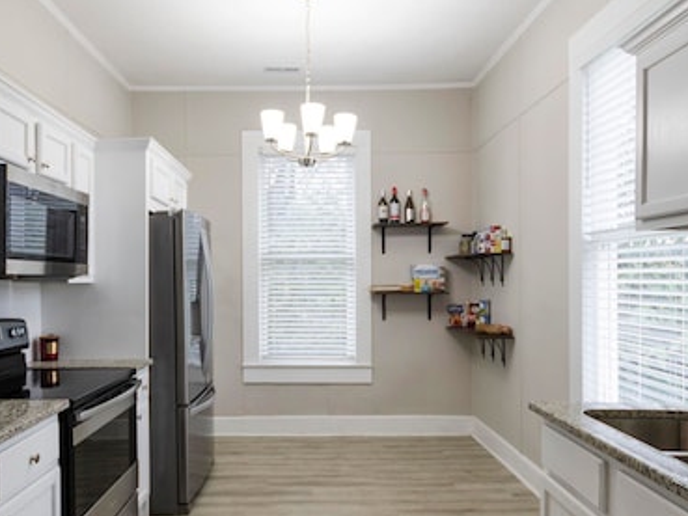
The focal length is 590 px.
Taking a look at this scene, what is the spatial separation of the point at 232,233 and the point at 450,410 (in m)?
2.46

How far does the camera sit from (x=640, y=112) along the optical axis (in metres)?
2.08

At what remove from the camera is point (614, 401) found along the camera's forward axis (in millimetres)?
2977

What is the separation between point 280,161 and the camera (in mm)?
5208

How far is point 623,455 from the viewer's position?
1533 millimetres

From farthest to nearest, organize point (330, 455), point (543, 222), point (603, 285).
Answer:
1. point (330, 455)
2. point (543, 222)
3. point (603, 285)

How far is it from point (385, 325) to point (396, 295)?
278 millimetres

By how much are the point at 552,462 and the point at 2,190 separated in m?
2.23

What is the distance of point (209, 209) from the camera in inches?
203

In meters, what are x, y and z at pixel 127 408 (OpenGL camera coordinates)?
(-1.06, -0.74, -2.80)

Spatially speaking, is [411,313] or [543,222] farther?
[411,313]

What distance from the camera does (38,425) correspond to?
6.32 feet

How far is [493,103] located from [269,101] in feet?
6.11

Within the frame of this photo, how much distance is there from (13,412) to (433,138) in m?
4.16

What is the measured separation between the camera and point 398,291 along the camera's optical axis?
5.07 meters

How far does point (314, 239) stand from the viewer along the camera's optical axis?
205 inches

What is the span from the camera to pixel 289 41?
167 inches

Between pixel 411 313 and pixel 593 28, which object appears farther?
pixel 411 313

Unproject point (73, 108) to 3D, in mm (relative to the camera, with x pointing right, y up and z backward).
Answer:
(-1817, 996, -3924)

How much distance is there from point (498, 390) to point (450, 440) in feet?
2.51

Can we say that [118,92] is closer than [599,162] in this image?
No

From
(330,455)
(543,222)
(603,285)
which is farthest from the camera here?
(330,455)

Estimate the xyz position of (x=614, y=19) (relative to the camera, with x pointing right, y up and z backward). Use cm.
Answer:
(126, 112, -294)
